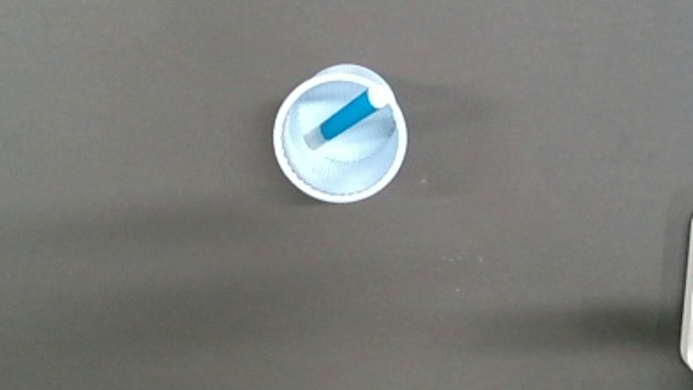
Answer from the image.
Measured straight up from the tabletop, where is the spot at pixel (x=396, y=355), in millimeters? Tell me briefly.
Its height is 0 millimeters.

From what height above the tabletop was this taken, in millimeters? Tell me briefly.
The camera is at 554 millimeters.

